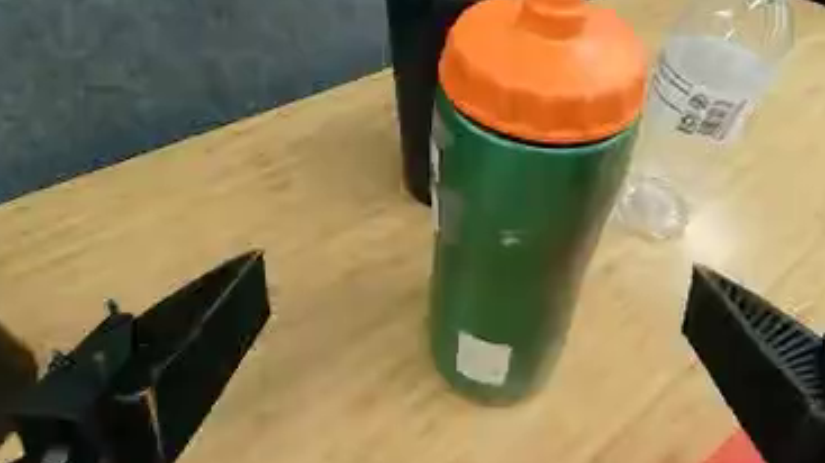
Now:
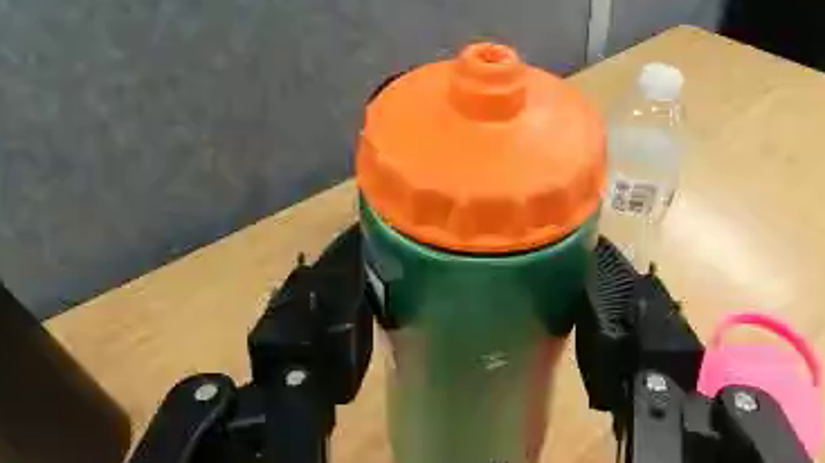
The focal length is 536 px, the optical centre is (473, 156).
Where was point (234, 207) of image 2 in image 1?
[187, 109]
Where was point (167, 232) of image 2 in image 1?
[98, 131]
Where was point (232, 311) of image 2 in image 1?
[181, 231]
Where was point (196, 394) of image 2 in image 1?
on the gripper
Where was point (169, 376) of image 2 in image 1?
[94, 308]
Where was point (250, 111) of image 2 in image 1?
out of view
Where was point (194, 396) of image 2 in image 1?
on the gripper
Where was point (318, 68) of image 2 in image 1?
out of view
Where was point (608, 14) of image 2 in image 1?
out of view
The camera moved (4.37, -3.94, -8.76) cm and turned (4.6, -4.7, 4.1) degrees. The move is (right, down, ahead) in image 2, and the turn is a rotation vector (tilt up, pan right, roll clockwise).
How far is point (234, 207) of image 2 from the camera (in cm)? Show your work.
Match in image 1: (187, 109)
Lens distortion: small
With the camera's turn undone = (187, 109) rotated by (-4.6, 4.7, -4.1) degrees = (241, 171)
Shift in y = 171 − 207 = -36 px
Pixels from centre = 171 − 156 = 15 px
Depth = (focal length × move down − pixels from centre × move ahead) ÷ shift = (536 × (-3.94) − 15 × (-8.76)) ÷ (-36) = (-2111.84 − (-131.4)) ÷ (-36) = -1980.44 ÷ (-36) = 55.0 cm
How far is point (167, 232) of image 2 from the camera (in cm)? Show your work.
Match in image 1: (98, 131)
Lens distortion: small
With the camera's turn undone = (98, 131) rotated by (-4.6, 4.7, -4.1) degrees = (160, 198)
Shift in y = 198 − 232 = -34 px
Pixels from centre = 198 − 156 = 42 px
Depth = (focal length × move down − pixels from centre × move ahead) ÷ shift = (536 × (-3.94) − 42 × (-8.76)) ÷ (-34) = (-2111.84 − (-367.92)) ÷ (-34) = -1743.92 ÷ (-34) = 51.3 cm
